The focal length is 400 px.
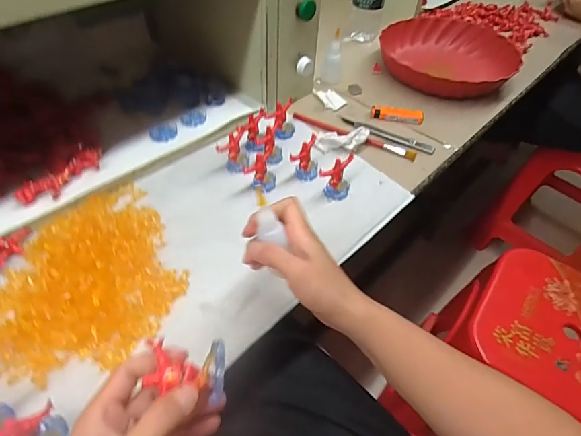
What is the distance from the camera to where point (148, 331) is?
1.245 ft

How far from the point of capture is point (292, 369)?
47.1cm

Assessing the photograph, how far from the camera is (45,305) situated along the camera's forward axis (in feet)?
1.238

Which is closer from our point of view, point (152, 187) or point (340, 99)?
point (152, 187)

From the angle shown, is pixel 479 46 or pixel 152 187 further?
pixel 479 46

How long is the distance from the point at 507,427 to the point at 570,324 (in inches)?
20.23

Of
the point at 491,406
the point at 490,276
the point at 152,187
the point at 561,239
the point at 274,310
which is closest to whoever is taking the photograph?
the point at 491,406

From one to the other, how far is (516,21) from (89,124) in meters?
0.925

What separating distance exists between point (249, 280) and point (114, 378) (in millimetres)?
190

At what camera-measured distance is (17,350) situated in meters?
0.358

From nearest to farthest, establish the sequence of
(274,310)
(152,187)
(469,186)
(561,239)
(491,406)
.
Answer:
(491,406)
(274,310)
(152,187)
(469,186)
(561,239)

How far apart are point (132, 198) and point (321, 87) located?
39.5cm

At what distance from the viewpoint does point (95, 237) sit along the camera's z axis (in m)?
0.430

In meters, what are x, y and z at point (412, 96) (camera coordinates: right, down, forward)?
(0.214, -0.213, 0.701)

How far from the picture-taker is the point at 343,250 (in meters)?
0.463

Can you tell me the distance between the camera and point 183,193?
510mm

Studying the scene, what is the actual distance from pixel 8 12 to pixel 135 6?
1.339ft

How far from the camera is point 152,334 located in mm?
379

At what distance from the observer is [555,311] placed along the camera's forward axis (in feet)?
2.280

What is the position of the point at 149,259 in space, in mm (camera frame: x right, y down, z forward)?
(-150, 44, 426)

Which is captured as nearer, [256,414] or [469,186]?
[256,414]

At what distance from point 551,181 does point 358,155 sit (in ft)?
4.096

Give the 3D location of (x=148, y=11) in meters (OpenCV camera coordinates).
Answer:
(-0.249, -0.361, 0.699)
